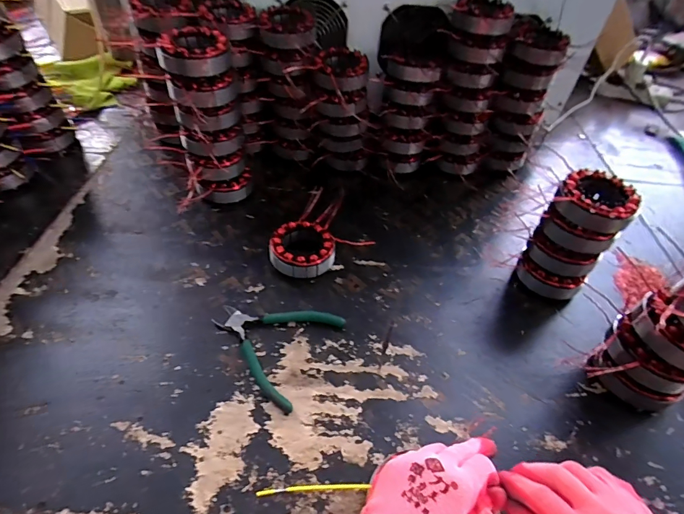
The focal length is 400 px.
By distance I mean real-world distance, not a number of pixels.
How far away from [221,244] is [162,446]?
274mm

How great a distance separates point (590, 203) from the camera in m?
0.453

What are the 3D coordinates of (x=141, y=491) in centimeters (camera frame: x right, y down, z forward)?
(-17.8, 20.8, 35.6)

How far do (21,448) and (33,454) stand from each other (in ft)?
0.046

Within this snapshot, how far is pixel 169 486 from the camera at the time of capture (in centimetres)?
36.1

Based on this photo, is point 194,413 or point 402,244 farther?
point 402,244

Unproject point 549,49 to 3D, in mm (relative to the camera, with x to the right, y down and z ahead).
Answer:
(313, -313, 603)

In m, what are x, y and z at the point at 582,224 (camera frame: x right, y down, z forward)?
(0.284, -0.038, 0.473)

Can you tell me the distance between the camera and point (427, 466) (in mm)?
308

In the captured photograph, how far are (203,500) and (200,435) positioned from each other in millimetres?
58

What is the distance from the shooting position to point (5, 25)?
542 millimetres

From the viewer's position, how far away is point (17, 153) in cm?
58.6

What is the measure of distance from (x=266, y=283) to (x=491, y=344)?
298mm

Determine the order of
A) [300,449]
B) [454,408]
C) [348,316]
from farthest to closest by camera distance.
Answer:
[348,316] > [454,408] > [300,449]

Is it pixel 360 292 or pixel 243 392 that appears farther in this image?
pixel 360 292

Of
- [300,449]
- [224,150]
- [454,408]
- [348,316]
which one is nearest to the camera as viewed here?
[300,449]

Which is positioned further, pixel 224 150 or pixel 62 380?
pixel 224 150

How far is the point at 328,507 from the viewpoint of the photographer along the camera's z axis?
35.9 centimetres

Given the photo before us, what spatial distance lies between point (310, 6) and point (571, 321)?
1.962ft

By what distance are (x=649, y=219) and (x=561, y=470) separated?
22.41 inches

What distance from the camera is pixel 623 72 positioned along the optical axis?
992 millimetres

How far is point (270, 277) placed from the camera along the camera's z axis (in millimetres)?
540

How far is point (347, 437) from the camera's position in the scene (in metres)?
0.404
